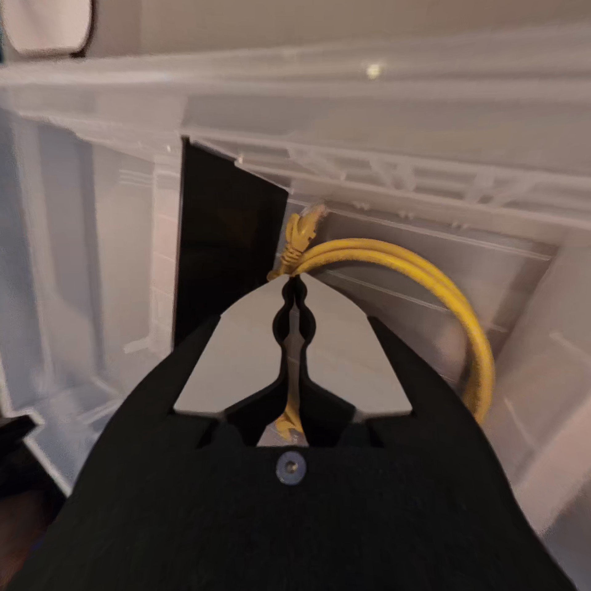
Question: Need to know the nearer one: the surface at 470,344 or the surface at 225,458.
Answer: The surface at 225,458

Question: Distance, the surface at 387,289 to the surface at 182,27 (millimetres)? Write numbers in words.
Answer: Two hundred seventeen millimetres

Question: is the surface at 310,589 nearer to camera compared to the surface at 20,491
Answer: Yes

